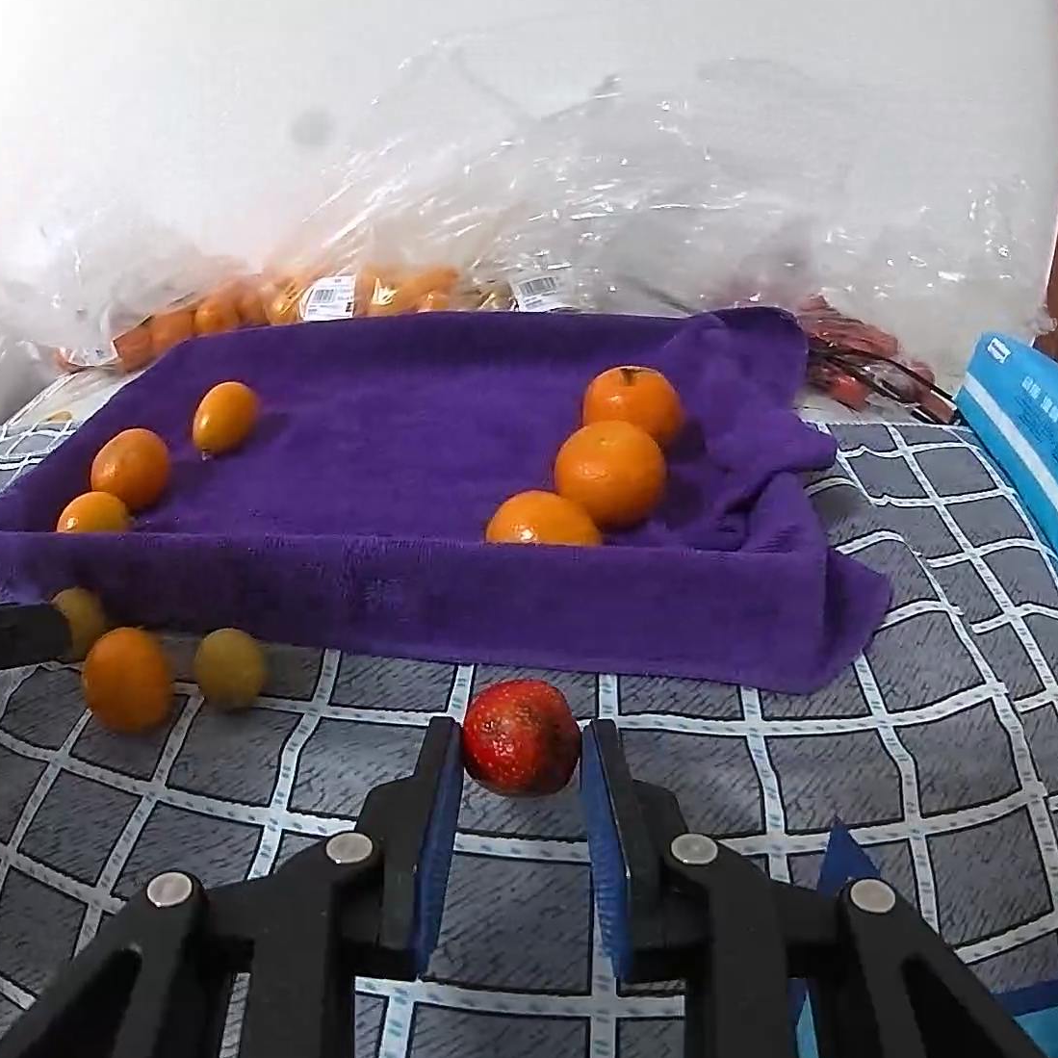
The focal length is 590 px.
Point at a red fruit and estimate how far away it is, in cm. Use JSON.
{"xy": [521, 739], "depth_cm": 11.0}
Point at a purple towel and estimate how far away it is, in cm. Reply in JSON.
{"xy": [413, 433], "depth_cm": 27.1}
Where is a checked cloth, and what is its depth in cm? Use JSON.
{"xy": [992, 799], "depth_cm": 12.1}
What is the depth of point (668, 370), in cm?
28.6
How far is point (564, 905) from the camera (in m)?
0.121
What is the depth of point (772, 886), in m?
0.070
